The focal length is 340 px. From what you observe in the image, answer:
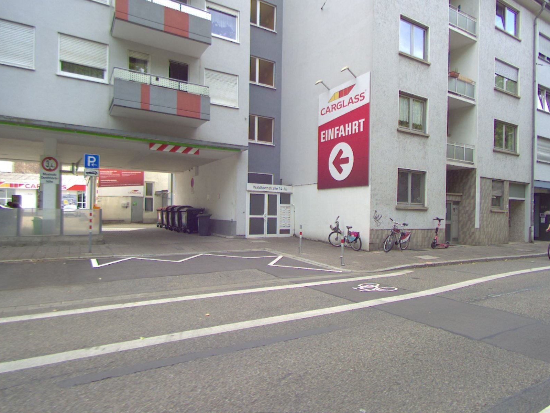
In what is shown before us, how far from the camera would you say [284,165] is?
1727 cm

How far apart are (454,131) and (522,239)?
7.10m

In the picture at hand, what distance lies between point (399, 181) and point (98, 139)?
13.3m

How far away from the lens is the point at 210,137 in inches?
571

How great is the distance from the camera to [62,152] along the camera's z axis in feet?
54.9

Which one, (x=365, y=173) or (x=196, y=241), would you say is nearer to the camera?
(x=365, y=173)

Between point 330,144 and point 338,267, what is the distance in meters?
6.50

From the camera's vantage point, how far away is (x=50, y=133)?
12.0 m

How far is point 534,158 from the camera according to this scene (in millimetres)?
19061

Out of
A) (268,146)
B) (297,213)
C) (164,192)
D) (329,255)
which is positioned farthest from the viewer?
(164,192)

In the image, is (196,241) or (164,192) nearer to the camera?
(196,241)

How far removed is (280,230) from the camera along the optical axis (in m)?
16.6

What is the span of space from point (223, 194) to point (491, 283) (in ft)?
38.0

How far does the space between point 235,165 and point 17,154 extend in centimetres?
1181

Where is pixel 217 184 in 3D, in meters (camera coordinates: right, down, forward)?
(-2.88, -1.07, 16.88)

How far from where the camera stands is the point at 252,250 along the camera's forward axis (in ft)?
38.8

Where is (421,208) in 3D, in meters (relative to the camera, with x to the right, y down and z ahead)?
(6.01, 0.07, 14.05)

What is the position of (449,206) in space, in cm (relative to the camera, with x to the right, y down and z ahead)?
(836, 0, 1640)

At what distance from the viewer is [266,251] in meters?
11.6

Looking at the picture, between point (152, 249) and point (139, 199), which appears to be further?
point (139, 199)

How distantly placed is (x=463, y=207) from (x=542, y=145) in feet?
26.7

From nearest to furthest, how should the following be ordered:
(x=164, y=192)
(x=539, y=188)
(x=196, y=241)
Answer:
1. (x=196, y=241)
2. (x=539, y=188)
3. (x=164, y=192)

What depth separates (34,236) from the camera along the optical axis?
11.3m
